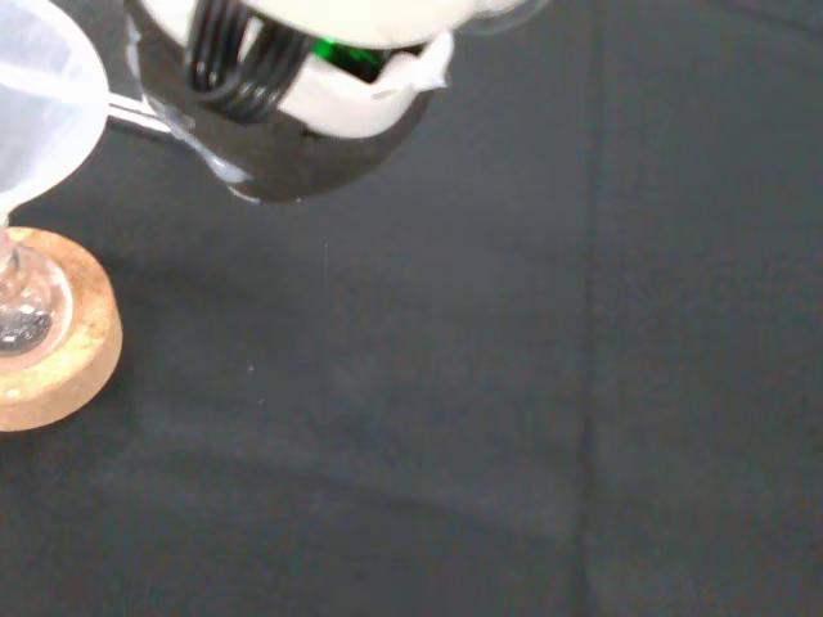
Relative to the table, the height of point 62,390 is 2.2 centimetres.
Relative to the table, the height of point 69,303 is 3.2 centimetres.
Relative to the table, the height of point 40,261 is 4.5 centimetres.
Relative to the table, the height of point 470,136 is 0.0 centimetres.
